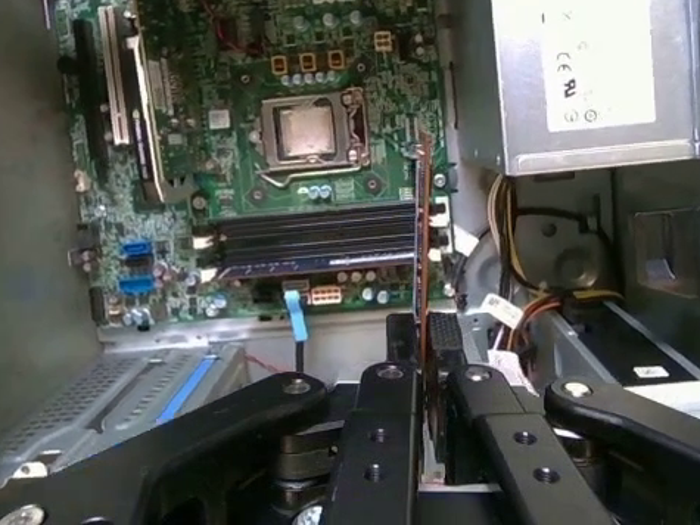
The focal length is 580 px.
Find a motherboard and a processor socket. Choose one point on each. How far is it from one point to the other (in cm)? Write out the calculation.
Motherboard: at (254, 105), depth ≈ 37.6 cm
Processor socket: at (313, 133), depth ≈ 37.1 cm
Offset across the image ≈ 4.3 cm
Depth offset = 37.6 − 37.1 = 0.5 cm
Total distance = √(offset across the image² + depth offset²) = √(4.3² + 0.5²) = 4.3 cm
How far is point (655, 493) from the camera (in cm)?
9.2
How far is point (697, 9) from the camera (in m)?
0.224
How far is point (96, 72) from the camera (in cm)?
37.2
